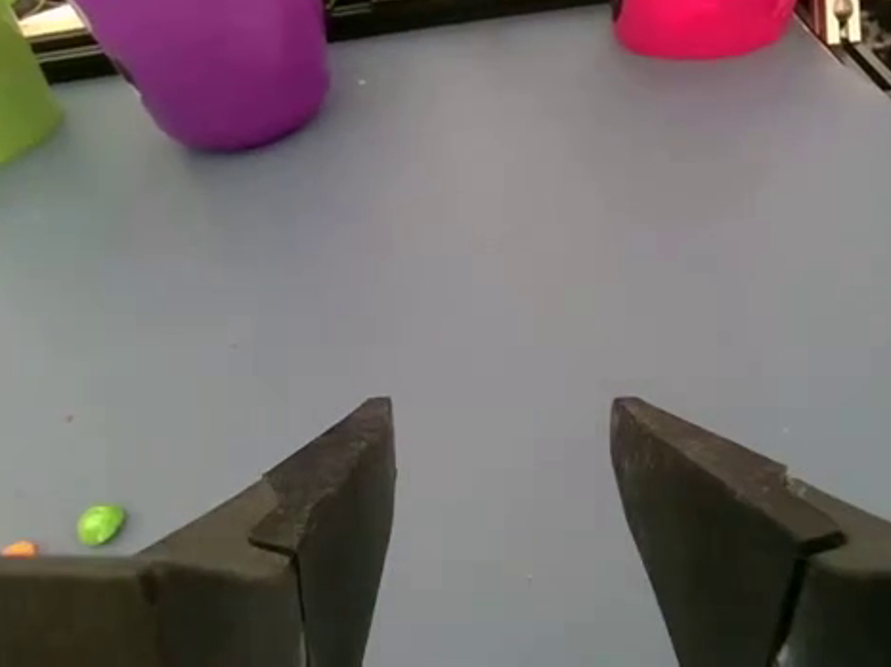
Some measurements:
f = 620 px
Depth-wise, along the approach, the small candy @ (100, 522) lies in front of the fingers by 7.6 cm.
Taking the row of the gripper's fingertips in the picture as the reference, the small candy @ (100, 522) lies below it.
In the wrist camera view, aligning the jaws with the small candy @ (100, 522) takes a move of 12.7 cm left and 7.7 cm down.
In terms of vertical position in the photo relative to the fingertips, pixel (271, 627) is further down.
